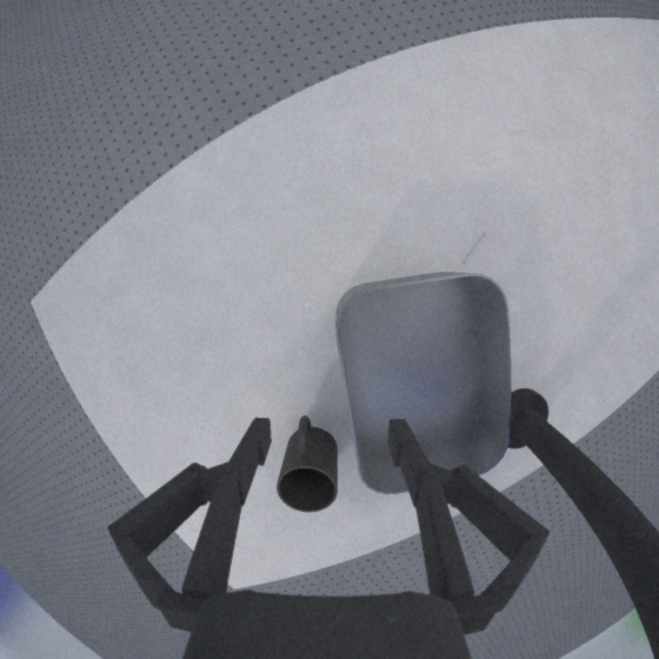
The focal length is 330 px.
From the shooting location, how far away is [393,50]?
2.938ft

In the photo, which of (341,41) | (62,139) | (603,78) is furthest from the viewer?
(62,139)

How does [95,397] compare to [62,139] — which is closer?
[95,397]

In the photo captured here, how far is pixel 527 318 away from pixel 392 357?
0.644ft

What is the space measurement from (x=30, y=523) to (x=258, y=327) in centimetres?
265.0

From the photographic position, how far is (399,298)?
0.392 metres

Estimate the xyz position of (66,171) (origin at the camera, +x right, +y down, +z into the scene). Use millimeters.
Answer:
(-1113, -670, 987)

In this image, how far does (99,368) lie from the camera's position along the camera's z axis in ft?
1.383

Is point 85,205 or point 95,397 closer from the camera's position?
point 95,397

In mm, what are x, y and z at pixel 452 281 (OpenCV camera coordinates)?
(150, -58, 386)

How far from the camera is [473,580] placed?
52.17 inches

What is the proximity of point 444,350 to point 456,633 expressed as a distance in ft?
1.251

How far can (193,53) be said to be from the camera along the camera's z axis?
901 millimetres

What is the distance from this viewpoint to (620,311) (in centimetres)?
38.9

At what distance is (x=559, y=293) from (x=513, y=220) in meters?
0.124

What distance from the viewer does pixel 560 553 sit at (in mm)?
1305

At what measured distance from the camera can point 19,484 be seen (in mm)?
1315
